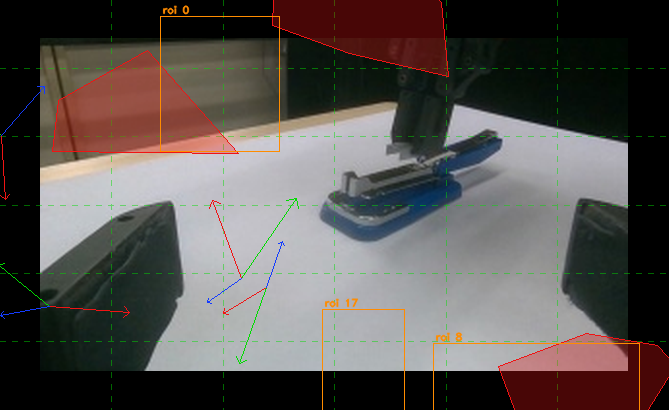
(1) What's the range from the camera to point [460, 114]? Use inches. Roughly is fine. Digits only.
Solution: 26
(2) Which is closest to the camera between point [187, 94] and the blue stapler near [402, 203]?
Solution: blue stapler near [402, 203]
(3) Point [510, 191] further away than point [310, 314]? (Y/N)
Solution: Y.
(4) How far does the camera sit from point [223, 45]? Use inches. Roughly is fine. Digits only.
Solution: 61
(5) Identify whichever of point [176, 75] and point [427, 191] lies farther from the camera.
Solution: point [176, 75]
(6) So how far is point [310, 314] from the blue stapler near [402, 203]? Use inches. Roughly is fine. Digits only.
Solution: 5
